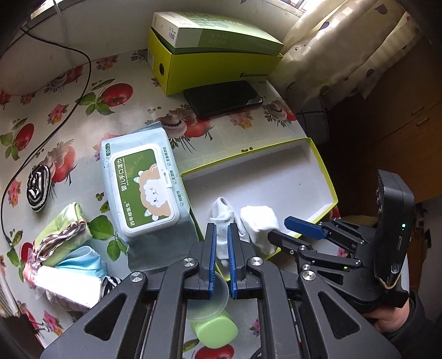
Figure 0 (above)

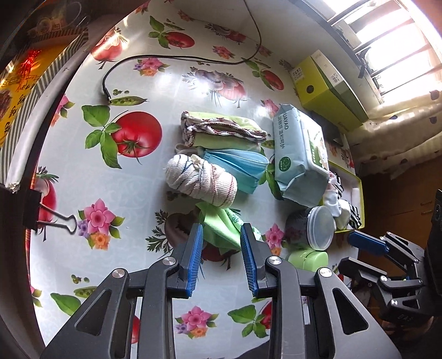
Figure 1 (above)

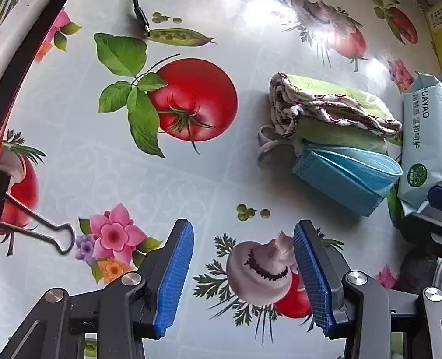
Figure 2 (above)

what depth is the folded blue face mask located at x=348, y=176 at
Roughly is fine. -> 7 inches.
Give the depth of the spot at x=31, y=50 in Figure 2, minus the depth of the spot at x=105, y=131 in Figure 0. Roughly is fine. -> -2 inches.
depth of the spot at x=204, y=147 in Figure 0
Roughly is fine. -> 11 inches.
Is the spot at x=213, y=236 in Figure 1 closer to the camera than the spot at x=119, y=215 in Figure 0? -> No.
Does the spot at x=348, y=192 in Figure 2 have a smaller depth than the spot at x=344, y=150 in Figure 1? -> Yes.
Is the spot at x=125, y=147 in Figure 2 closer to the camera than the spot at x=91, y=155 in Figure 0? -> Yes.
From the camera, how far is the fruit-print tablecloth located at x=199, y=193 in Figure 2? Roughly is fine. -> 7 inches.
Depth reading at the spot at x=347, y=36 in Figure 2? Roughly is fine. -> 10 inches.
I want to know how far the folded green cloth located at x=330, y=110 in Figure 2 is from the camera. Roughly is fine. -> 7 inches.
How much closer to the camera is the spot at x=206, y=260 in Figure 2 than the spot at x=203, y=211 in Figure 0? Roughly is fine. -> 2 inches.
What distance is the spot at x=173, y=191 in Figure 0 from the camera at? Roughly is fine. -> 7 inches.
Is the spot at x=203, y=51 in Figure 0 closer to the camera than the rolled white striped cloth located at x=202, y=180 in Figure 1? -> No.
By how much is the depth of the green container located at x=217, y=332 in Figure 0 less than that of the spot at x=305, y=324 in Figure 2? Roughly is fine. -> 2 inches.
